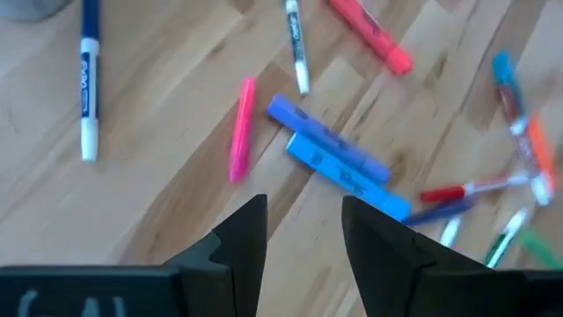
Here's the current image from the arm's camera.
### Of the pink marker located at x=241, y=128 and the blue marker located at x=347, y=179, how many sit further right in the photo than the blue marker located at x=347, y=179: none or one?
none

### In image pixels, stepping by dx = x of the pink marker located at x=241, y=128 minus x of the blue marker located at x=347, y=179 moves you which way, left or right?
left

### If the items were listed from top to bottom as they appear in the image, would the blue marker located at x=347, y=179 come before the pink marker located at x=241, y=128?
no

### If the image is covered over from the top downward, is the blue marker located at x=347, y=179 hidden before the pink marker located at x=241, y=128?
no

